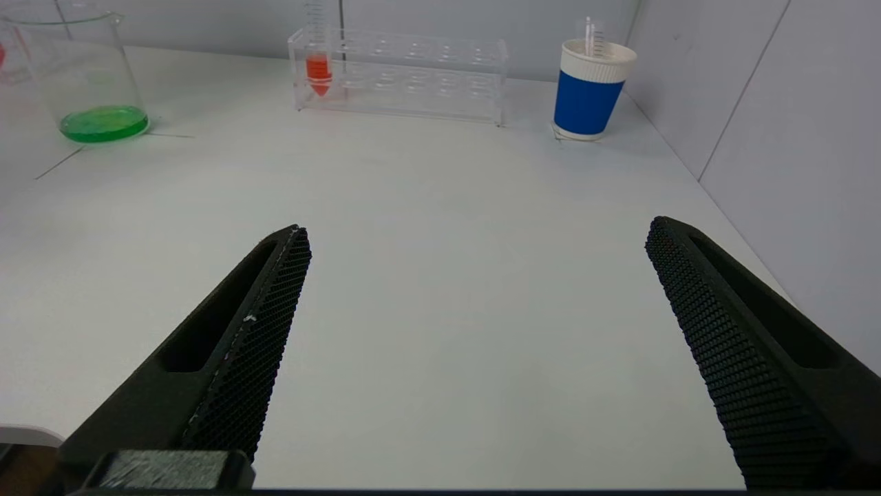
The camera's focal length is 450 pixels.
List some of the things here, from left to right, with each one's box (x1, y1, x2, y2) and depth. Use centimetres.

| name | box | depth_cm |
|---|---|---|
| clear beaker | [0, 0, 149, 143] | 37.3 |
| blue and white paper cup | [554, 39, 637, 141] | 46.1 |

